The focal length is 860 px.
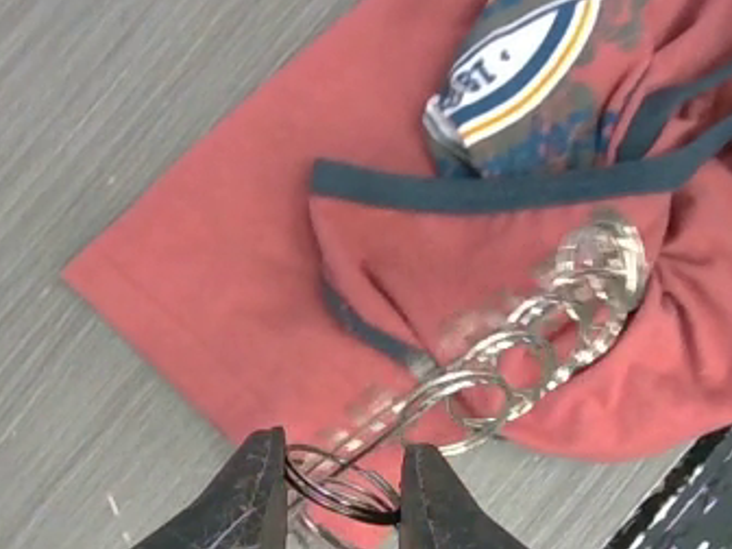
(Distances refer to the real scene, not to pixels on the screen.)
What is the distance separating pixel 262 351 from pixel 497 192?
0.420ft

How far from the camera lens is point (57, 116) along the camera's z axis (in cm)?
40.6

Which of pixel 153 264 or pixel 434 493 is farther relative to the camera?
pixel 153 264

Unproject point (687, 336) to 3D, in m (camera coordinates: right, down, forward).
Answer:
(0.145, 0.028, 0.386)

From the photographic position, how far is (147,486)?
1.317ft

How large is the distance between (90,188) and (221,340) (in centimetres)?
9.5

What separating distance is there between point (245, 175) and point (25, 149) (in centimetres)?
10.4

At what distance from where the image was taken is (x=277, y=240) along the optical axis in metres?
0.406

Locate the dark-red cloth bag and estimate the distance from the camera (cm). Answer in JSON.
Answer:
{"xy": [284, 273], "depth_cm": 40.2}

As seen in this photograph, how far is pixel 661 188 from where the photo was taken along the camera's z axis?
1.214 ft

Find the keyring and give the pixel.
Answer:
(523,338)

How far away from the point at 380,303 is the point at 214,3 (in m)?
0.166

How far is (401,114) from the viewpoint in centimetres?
41.5

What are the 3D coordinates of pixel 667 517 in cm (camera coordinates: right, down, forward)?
(15.4, 12.4, 42.9)

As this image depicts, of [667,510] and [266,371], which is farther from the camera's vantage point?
[667,510]

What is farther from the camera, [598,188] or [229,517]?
[598,188]

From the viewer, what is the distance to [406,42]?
42.0 centimetres

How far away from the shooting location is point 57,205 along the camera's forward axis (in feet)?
1.326

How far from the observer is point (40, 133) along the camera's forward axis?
405 millimetres
